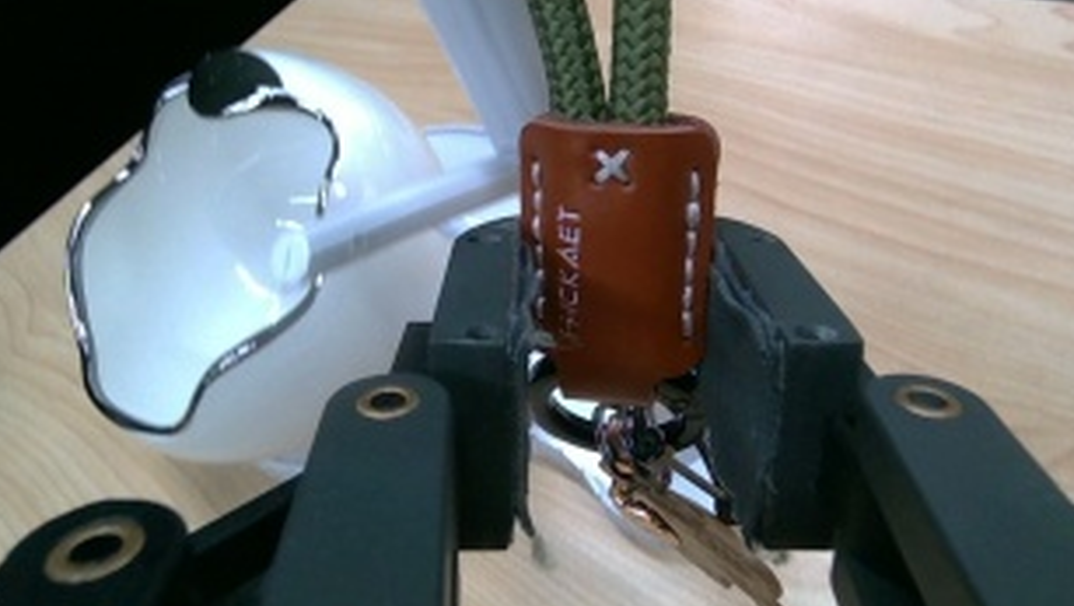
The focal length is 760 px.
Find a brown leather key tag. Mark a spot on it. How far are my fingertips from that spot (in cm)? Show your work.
Where the fingertips would meet: at (611, 285), depth ≈ 11.2 cm
Brown leather key tag: at (617, 180), depth ≈ 8.3 cm
Forward = object depth − fingertip depth = 8.3 − 11.2 = -2.9 cm
Right of the fingertips ≈ -0.2 cm
Down from the fingertips ≈ -1.3 cm
Total distance = √(forward² + right² + down²) = √((-2.9)² + (-0.2)² + (-1.3)²) = 3.2 cm
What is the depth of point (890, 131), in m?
0.287
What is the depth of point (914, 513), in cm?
5.9
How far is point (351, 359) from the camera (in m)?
0.211
